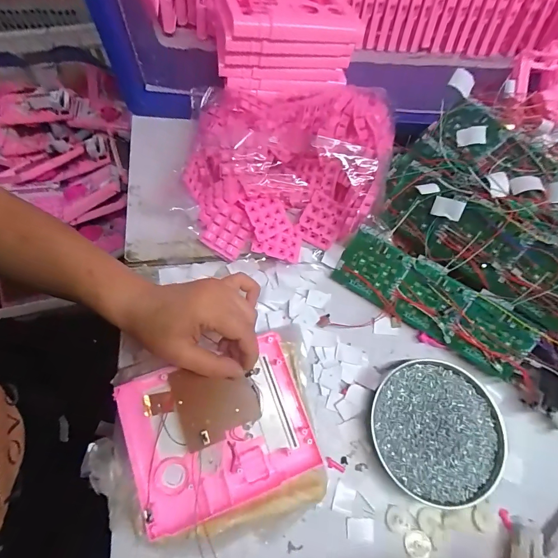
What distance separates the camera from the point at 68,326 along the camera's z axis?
0.426m

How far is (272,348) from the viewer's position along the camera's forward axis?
347 millimetres

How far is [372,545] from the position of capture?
1.079 ft

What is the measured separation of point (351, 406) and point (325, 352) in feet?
0.206

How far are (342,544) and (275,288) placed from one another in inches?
10.35

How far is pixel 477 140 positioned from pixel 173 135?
393 mm

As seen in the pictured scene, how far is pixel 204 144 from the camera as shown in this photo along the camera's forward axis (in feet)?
1.307

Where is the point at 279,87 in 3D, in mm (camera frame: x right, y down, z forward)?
(0, -254, 451)

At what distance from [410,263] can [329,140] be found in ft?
0.540

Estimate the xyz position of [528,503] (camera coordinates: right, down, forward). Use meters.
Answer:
(0.252, 0.229, 0.354)

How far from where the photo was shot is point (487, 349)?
37.6cm

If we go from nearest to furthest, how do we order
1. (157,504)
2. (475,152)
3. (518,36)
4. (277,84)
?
(157,504)
(475,152)
(277,84)
(518,36)

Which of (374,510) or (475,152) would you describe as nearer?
(374,510)

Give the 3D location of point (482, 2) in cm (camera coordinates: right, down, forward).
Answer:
(28.9, -39.3, 49.6)

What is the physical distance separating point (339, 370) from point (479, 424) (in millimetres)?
149

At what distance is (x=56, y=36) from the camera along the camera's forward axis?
3.129ft

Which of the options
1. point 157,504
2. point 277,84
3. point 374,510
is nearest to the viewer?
point 157,504

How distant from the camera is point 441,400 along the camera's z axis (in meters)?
0.368

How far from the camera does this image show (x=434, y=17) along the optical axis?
0.511m

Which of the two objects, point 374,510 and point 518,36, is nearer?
point 374,510

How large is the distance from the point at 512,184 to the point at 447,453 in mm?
284

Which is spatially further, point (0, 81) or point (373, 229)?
point (0, 81)

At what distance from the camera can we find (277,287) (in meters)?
0.407
